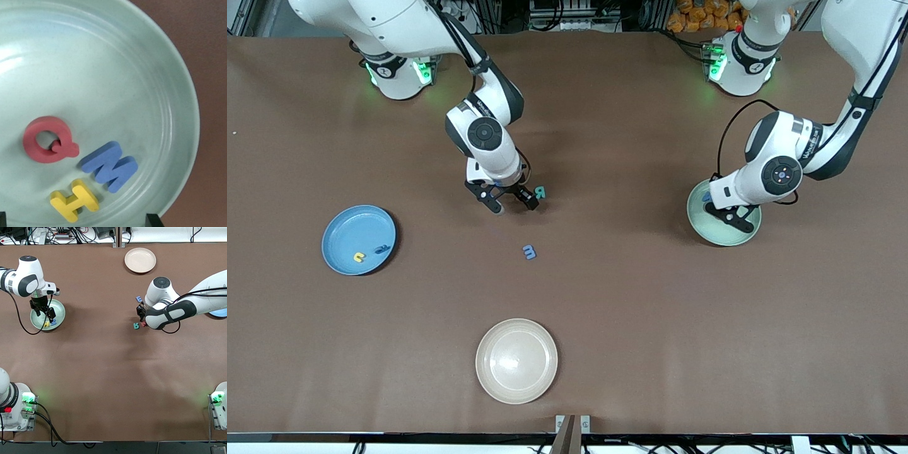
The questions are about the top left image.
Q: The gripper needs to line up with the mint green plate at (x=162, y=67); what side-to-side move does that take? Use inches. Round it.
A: Roughly 2 in right for the mint green plate at (x=162, y=67).
